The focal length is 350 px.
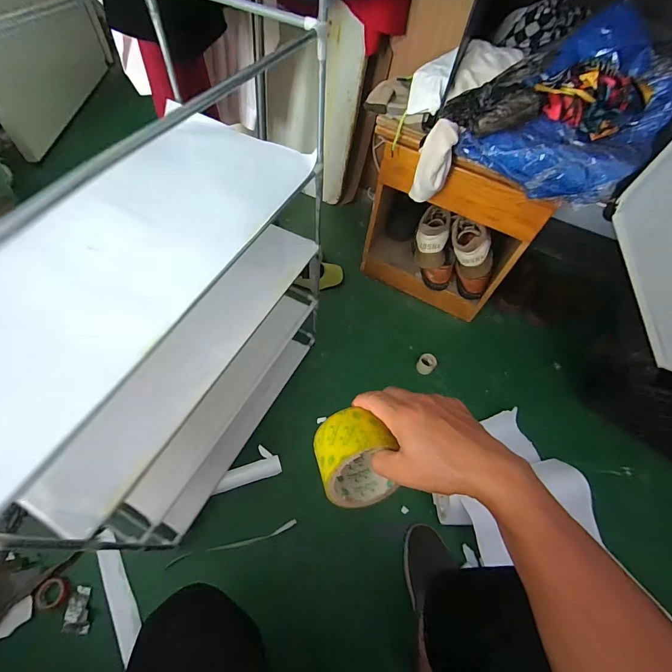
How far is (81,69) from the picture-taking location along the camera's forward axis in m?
1.59

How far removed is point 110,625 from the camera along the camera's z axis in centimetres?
65.3

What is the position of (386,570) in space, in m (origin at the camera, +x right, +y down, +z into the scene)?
(0.105, 0.493, 0.736)

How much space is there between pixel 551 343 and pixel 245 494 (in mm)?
1038

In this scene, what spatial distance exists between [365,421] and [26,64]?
6.043 feet

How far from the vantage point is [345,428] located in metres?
0.37

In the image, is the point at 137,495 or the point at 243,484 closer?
the point at 137,495

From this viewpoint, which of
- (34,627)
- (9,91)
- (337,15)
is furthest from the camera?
(9,91)

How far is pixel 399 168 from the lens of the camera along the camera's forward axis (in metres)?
0.82

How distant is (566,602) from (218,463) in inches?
27.06

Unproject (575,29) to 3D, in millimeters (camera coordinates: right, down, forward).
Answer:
(463, -595, 679)

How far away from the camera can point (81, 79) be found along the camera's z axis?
1604mm

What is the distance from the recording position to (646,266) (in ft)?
1.72

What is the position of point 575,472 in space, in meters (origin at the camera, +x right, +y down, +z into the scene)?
(0.537, 0.307, 0.797)

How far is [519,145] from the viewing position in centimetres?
57.9

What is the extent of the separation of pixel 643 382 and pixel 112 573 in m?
1.27

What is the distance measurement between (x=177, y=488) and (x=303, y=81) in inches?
48.95

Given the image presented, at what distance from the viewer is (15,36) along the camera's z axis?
1176 millimetres

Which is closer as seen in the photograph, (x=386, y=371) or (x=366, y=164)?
(x=386, y=371)

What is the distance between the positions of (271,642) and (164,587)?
0.765ft

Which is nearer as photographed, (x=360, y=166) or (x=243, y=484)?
(x=243, y=484)

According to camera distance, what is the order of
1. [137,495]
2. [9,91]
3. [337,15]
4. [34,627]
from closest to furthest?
1. [137,495]
2. [34,627]
3. [337,15]
4. [9,91]

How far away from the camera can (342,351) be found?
1042 millimetres
